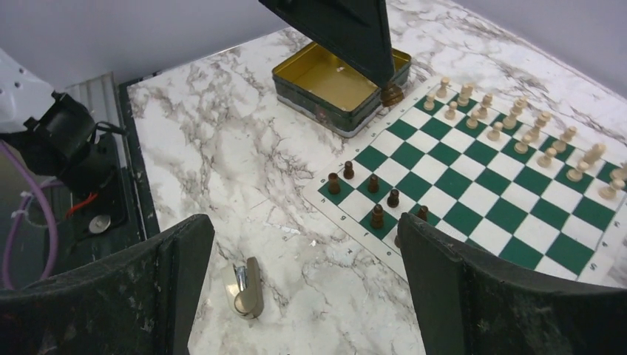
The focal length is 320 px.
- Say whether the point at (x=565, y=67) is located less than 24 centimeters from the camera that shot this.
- no
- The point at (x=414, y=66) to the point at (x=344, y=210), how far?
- 32.9 centimeters
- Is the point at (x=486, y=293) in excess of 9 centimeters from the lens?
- no
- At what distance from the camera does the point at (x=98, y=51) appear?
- 62.3 centimeters
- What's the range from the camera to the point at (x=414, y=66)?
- 58.7 centimeters
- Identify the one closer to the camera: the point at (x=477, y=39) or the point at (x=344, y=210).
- the point at (x=344, y=210)
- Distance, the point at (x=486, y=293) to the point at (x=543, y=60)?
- 65.8 centimeters
